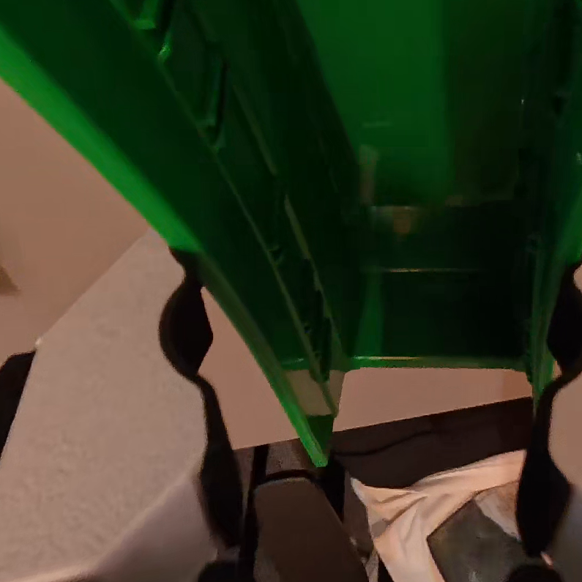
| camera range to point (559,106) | 11.5 centimeters |
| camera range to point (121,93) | 9.6 centimeters |
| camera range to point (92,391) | 8.8 centimeters |
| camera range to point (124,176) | 9.7 centimeters |
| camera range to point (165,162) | 10.5 centimeters |
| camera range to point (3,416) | 8.6 centimeters |
